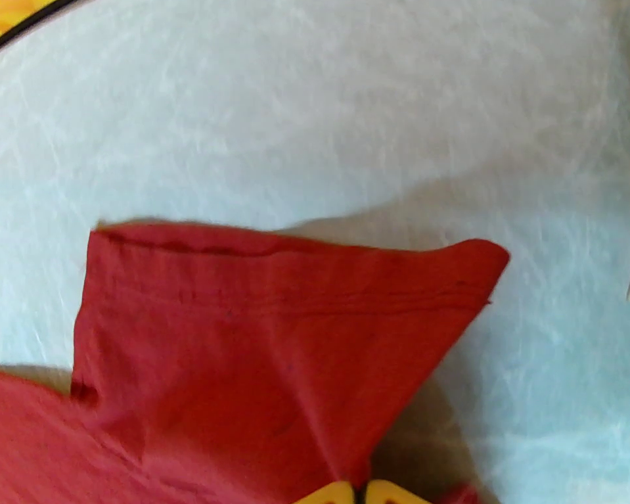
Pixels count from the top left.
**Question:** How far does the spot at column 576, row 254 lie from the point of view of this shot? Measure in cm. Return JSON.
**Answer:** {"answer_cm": 15.1}

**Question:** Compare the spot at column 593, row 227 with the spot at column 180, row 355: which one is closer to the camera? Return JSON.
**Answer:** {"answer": "spot at column 593, row 227"}

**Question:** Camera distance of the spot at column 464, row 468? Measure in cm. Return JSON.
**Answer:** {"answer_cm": 16.0}

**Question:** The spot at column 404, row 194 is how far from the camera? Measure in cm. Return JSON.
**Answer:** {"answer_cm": 16.7}

